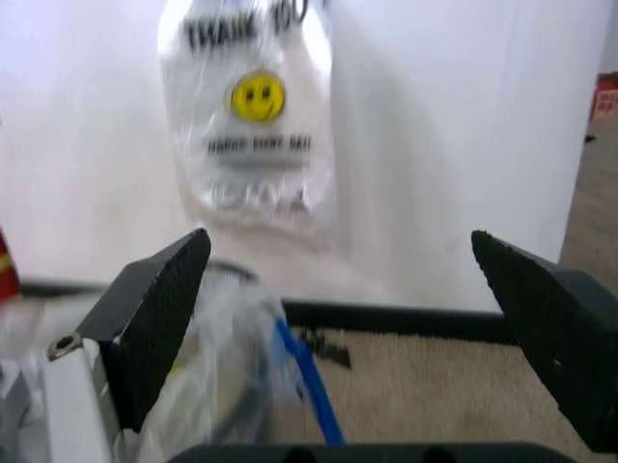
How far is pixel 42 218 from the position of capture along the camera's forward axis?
0.78m

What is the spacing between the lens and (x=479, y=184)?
528 mm

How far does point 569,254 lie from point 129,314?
104.5cm

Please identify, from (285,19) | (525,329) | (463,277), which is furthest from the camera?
(463,277)

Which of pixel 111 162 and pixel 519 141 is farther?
pixel 111 162

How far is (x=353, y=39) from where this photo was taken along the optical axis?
19.77 inches

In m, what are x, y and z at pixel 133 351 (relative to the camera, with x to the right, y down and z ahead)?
(-0.041, 0.021, 0.074)

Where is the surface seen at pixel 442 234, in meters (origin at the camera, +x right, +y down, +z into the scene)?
(0.249, 0.001, 0.568)

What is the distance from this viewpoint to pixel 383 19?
485 mm

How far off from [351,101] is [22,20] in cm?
66.6

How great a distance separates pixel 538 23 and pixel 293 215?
0.42 metres

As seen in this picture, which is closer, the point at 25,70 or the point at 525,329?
the point at 525,329

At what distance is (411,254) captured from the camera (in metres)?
0.59

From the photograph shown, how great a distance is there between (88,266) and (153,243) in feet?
0.72

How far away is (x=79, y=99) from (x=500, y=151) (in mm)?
810

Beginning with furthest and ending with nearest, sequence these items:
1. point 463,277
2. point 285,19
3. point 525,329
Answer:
point 463,277, point 285,19, point 525,329

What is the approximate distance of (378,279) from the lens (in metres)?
0.62

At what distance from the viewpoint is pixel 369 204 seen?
1.897 ft

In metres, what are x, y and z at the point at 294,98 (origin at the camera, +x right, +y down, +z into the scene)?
(-0.017, -0.153, 0.472)

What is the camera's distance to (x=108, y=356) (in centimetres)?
7.0

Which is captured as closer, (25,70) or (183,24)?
(183,24)

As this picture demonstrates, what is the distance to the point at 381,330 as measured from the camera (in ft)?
2.13

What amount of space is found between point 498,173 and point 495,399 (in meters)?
0.28
